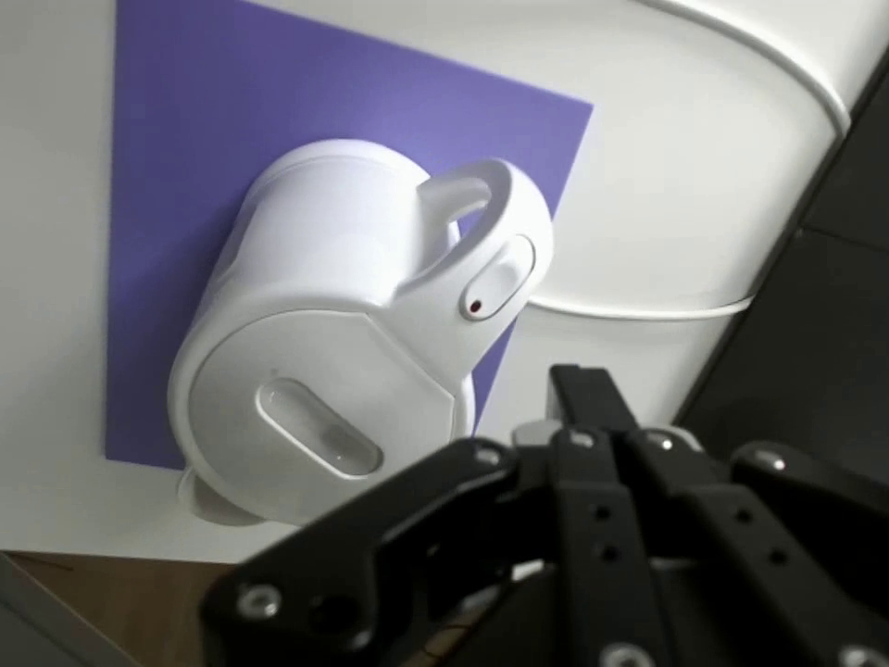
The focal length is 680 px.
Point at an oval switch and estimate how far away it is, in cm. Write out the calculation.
Pixel: (499, 277)
Endpoints: (465, 317), (530, 245)
Size in pixels = √((530 - 465)² + (317 - 245)²) = 97 px
Physical size ≈ 3.8 cm
Depth = focal length · physical size / size in pixels = 680 · 3.8 / 97 = 26.6 cm
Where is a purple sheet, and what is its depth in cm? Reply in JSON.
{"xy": [160, 213], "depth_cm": 40.6}
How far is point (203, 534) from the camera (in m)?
0.55
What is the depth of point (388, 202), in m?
0.33
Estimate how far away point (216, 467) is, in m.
0.28
